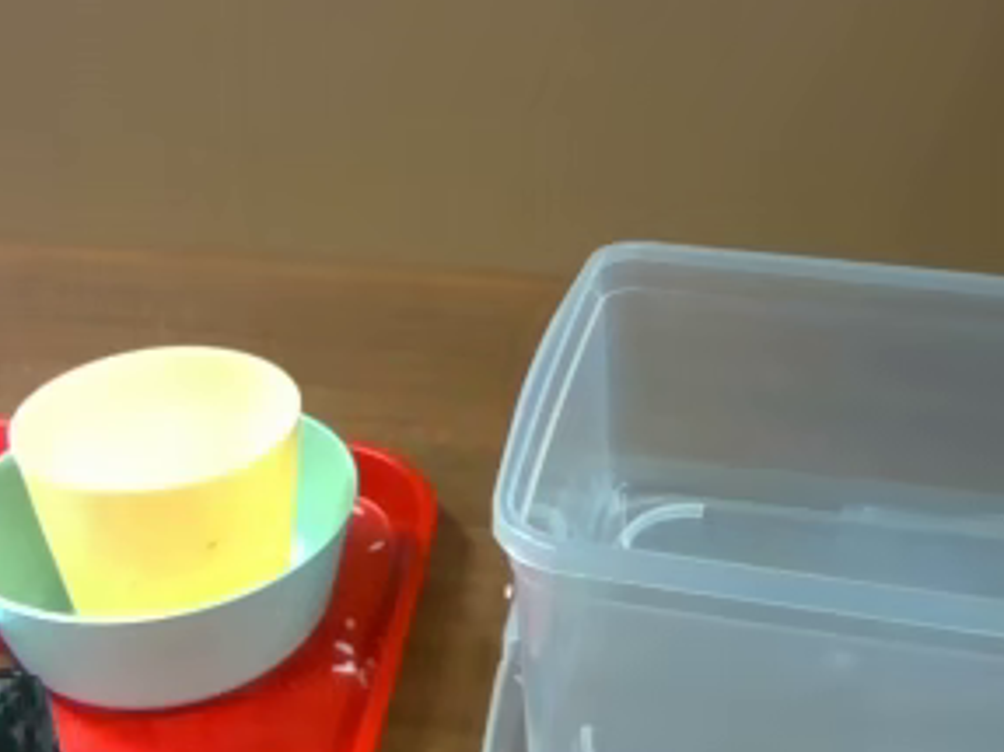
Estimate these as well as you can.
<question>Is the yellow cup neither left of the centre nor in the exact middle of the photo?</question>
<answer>no</answer>
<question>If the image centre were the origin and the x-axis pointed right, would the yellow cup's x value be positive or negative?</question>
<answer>negative</answer>
